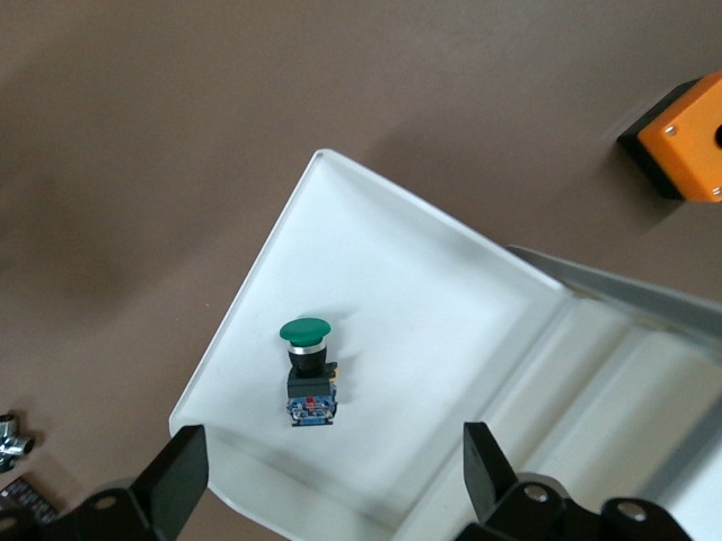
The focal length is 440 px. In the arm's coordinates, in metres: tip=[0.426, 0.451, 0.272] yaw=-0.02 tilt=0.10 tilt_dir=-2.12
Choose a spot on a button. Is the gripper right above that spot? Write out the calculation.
Button: at (308, 365)
Spot straight below the gripper: (359, 300)
Gap right in the image ≈ -0.037 m
Gap up in the image ≈ -0.041 m
Image right, in the arm's axes = (cos(yaw), sin(yaw)) = (cos(-0.02), sin(-0.02)) = (1.000, -0.020)
Image up, in the arm's axes = (-sin(yaw), cos(yaw)) = (0.020, 1.000)
Move = gap right × image right + gap up × image up = -0.037 × (1.000, -0.020) + (-0.041) × (0.020, 1.000) = (-0.038, -0.040) m
Goal = tip + move = (0.426, 0.451) + (-0.038, -0.040) = (0.388, 0.411) m
Distance to move = √((-0.038)² + (-0.040)²) = 0.055 m
Lined up (within 0.02 m)? 0.055 ≥ 0.02, so no
